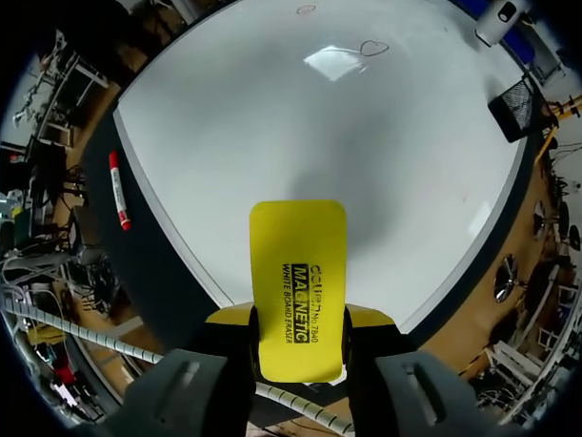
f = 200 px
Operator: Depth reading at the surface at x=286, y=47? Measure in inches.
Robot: 7.6
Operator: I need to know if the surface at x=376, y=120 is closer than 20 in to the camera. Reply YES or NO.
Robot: YES
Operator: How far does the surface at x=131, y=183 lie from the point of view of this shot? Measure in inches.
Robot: 8.5
